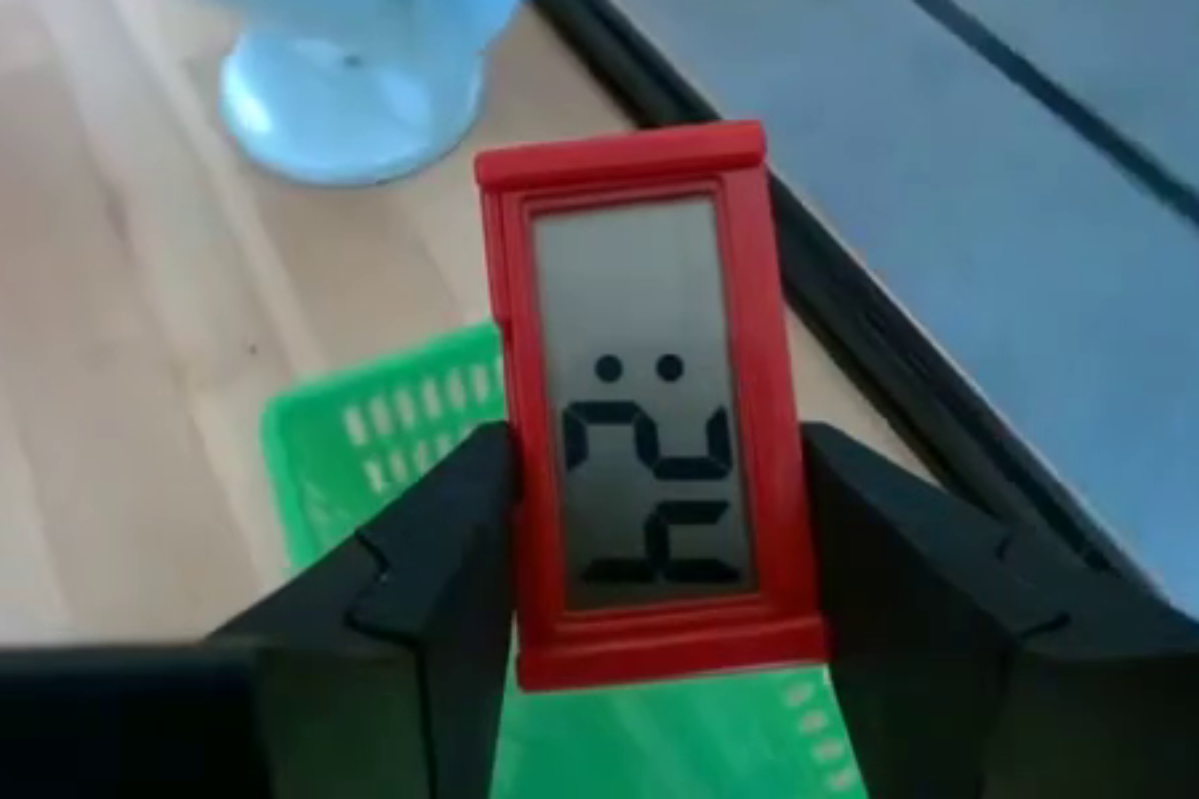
<question>What width must the gripper clear to close on the red digital clock @ x=662, y=544? I need it in inches.</question>
<answer>1.3</answer>
<question>The length of the red digital clock @ x=662, y=544 is what? I need it in inches.</question>
<answer>2.4</answer>
<question>Give me the depth of the green basket @ x=734, y=736. I need it in inches.</question>
<answer>8.8</answer>
